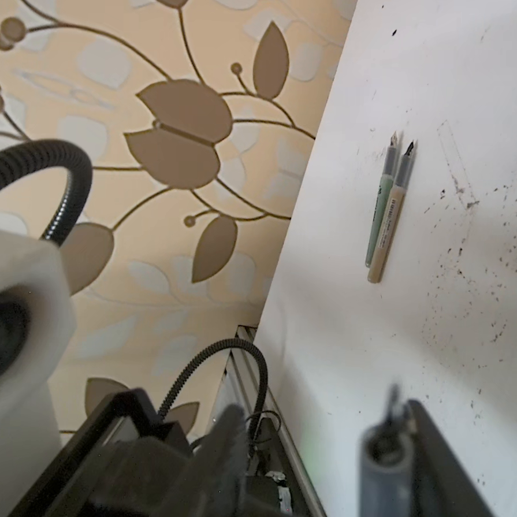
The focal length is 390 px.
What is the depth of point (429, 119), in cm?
33.5
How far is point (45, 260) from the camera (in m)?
0.086
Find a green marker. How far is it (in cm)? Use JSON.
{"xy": [391, 150], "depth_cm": 36.0}
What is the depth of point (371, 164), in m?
0.401
